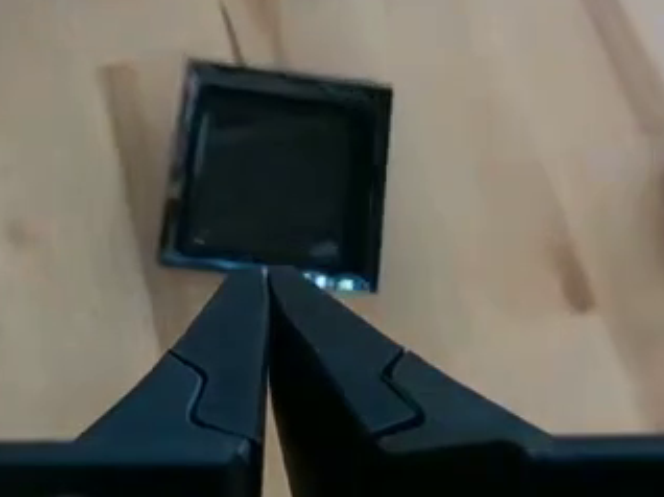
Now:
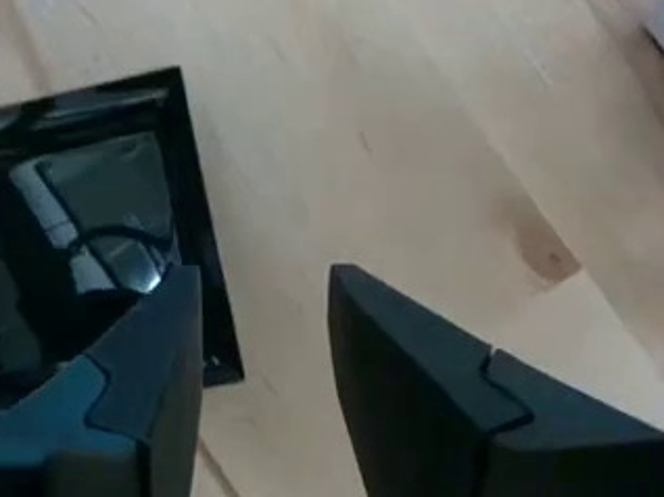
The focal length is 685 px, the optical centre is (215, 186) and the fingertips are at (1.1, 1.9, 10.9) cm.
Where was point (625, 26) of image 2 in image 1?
out of view
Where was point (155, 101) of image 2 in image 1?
[362, 103]
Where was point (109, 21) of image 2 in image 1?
[339, 42]
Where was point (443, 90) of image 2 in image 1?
[542, 167]
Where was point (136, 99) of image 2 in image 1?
[350, 97]
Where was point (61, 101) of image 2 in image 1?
[307, 77]
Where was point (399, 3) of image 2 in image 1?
[530, 101]
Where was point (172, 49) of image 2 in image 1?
[376, 73]
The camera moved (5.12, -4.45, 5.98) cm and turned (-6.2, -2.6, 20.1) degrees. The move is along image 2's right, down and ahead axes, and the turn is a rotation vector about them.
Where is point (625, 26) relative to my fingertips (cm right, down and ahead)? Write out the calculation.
In image 1: out of view, so can't triangulate
Estimated depth ≈ 14.2 cm
Right of the camera = (x - centre x) * depth / focal length = (625 - 215) * 14.2 / 685 = 8.5 cm
Down from the camera = (y - centre y) * depth / focal length = (26 - 186) * 14.2 / 685 = -3.3 cm
From the fingertips = (right, down, depth) - fingertips = (8.5, -3.3, 14.2) - (1.1, 1.9, 10.9) = (7.4, -5.2, 3.3) cm
Between the fingers? no
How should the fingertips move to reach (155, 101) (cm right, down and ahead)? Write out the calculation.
In image 1: (362, 103)
Lens distortion: small
Without the rotation = (362, 103) rotated by (6.2, 2.6, -20.1) degrees = (346, -26)
Parallax in x = 346 - 155 = 191 px
Pixels from centre = 346 - 215 = 131 px
Depth = (focal length * move right - pixels from centre * move ahead) / parallax = (685 * 5.12 - 131 * 5.98) / 191 = (3507.2 - 783.38) / 191 = 2723.82 / 191 = 14.3 cm
Right of the camera = (x - centre x) * depth / focal length = (155 - 215) * 14.3 / 685 = -1.3 cm
Down from the camera = (y - centre y) * depth / focal length = (101 - 186) * 14.3 / 685 = -1.8 cm
From the fingertips = (right, down, depth) - fingertips = (-1.3, -1.8, 14.3) - (1.1, 1.9, 10.9) = (-2.4, -3.7, 3.4) cm
Between the fingers? no
